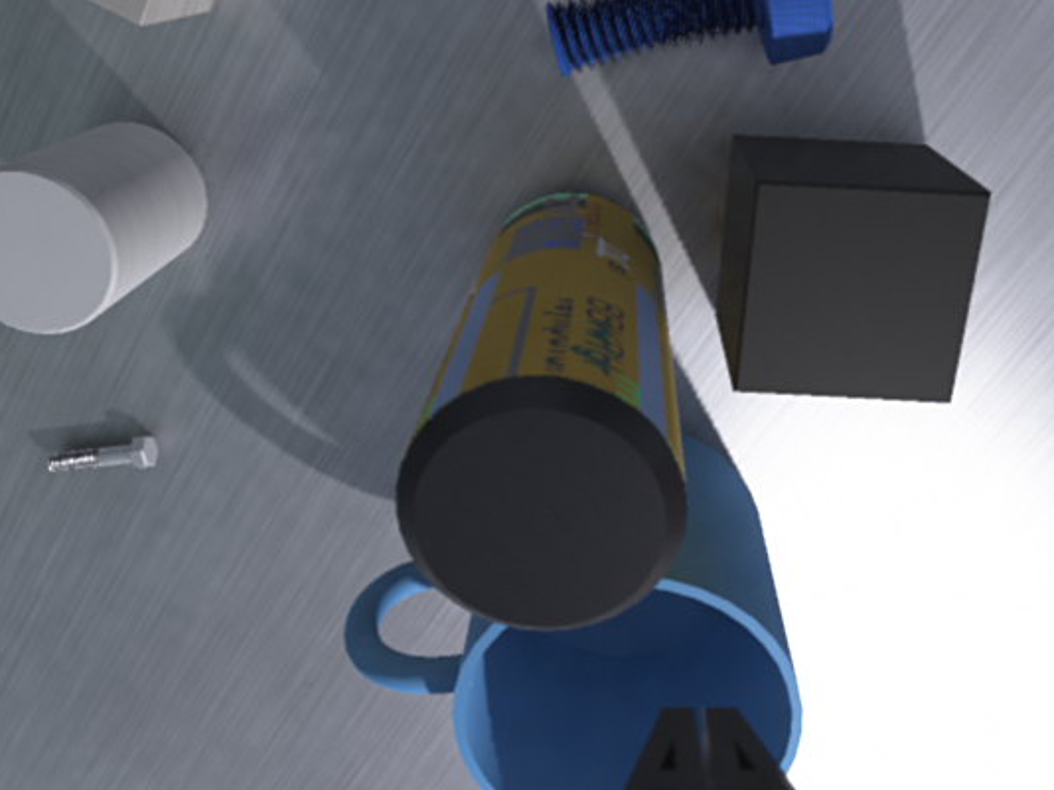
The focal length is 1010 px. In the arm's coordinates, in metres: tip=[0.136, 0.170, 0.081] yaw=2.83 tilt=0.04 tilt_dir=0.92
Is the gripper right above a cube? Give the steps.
Cube: pixel (847, 267)
Going straight down, the gripper lands at: (671, 461)
Gap right in the picture ~ 0.045 m
Gap up in the picture ~ 0.010 m
Picture right, in the arm's axes = (cos(yaw), sin(yaw)) = (cos(2.83), sin(2.83)) = (-0.952, 0.307)
Picture up, in the arm's axes = (-sin(yaw), cos(yaw)) = (-0.307, -0.952)
Move = gap right * picture right + gap up * picture up = 0.045 * (-0.952, 0.307) + 0.010 * (-0.307, -0.952) = (-0.046, 0.004) m
Goal = tip + move = (0.136, 0.170) + (-0.046, 0.004) = (0.090, 0.174) m
Distance to move = sqrt((-0.046)**2 + 0.004**2) = 0.046 m
Lined up (within 0.02 m)? 0.046 >= 0.02, so no
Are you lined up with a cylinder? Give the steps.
Cylinder: pixel (74, 226)
Going straight down, the gripper lands at: (671, 461)
Gap right in the picture ~ -0.141 m
Gap up in the picture ~ 0.022 m
Picture right, in the arm's axes = (cos(yaw), sin(yaw)) = (cos(2.83), sin(2.83)) = (-0.952, 0.307)
Picture up, in the arm's axes = (-sin(yaw), cos(yaw)) = (-0.307, -0.952)
Move = gap right * picture right + gap up * picture up = -0.141 * (-0.952, 0.307) + 0.022 * (-0.307, -0.952) = (0.127, -0.064) m
Goal = tip + move = (0.136, 0.170) + (0.127, -0.064) = (0.263, 0.106) m
Distance to move = sqrt(0.127**2 + (-0.064)**2) = 0.142 m
Lined up (within 0.02 m)? 0.142 >= 0.02, so no
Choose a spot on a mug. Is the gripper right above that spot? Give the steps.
Mug: pixel (612, 676)
Going straight down, the gripper lands at: (671, 461)
Gap right in the picture ~ -0.012 m
Gap up in the picture ~ -0.148 m
Picture right, in the arm's axes = (cos(yaw), sin(yaw)) = (cos(2.83), sin(2.83)) = (-0.952, 0.307)
Picture up, in the arm's axes = (-sin(yaw), cos(yaw)) = (-0.307, -0.952)
Move = gap right * picture right + gap up * picture up = -0.012 * (-0.952, 0.307) + (-0.148) * (-0.307, -0.952) = (0.057, 0.137) m
Goal = tip + move = (0.136, 0.170) + (0.057, 0.137) = (0.193, 0.307) m
Distance to move = sqrt(0.057**2 + 0.137**2) = 0.148 m
Lined up (within 0.02 m)? 0.148 >= 0.02, so no
